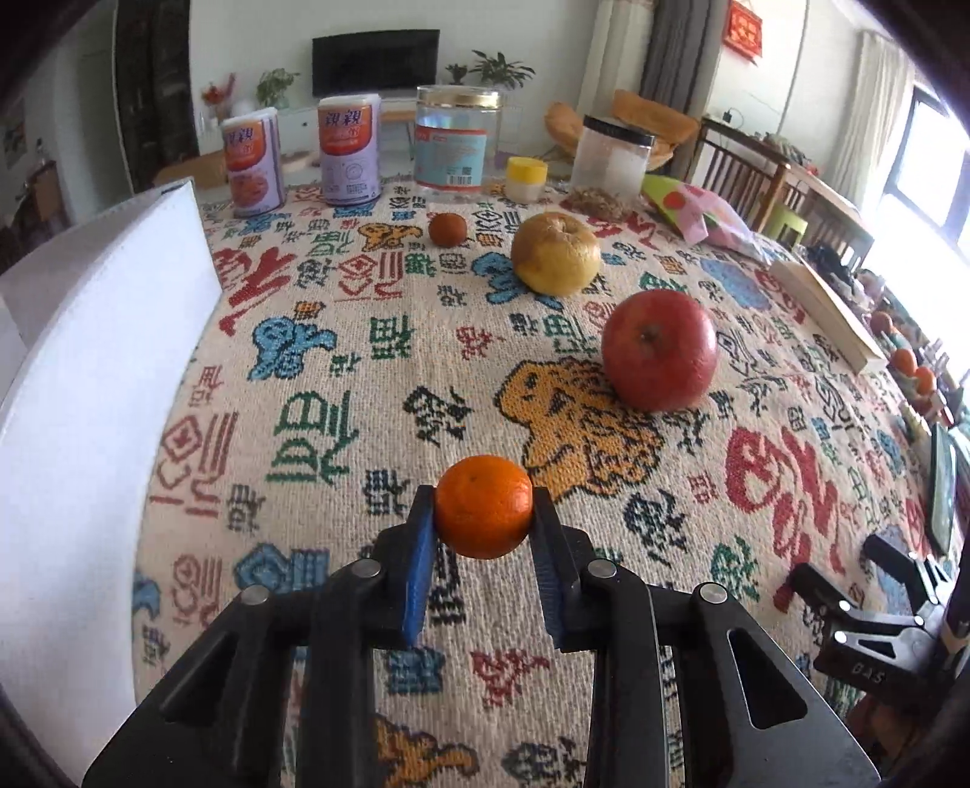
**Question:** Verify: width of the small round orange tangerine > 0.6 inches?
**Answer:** Yes

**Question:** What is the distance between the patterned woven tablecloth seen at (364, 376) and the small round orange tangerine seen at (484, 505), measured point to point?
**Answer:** Roughly 5.0 inches.

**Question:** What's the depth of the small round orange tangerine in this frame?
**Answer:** I'd estimate 4.0 inches.

